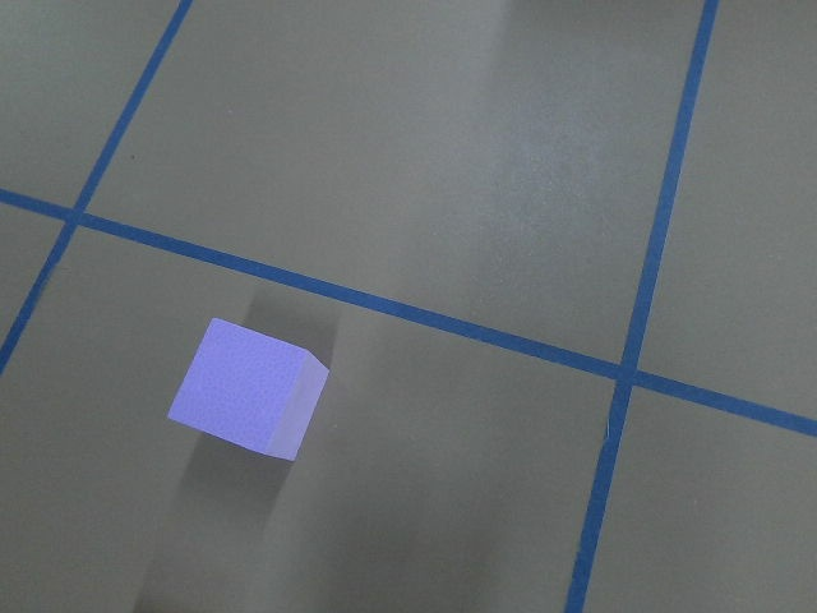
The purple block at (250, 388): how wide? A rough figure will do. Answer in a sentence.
The real width of the purple block at (250, 388) is roughly 8 centimeters.
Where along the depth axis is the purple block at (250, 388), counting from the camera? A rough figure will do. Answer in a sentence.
Relative to the camera, the purple block at (250, 388) sits at a depth of 33 centimeters.
